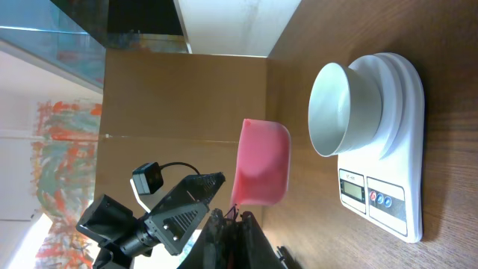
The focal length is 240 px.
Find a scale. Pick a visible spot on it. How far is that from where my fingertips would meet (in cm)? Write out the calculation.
Where the fingertips would meet: at (236, 223), depth ≈ 9.5 cm
Scale: at (379, 167), depth ≈ 29.8 cm
Ahead = object depth - fingertip depth = 29.8 - 9.5 = 20.3 cm
Right of the fingertips ≈ 17.6 cm
Down from the fingertips ≈ 0.7 cm
Straight-line distance = √(ahead² + right² + down²) = √(20.3² + 17.6² + 0.7²) = 26.9 cm
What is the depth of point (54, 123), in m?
2.553
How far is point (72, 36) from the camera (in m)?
1.157
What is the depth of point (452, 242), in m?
0.227
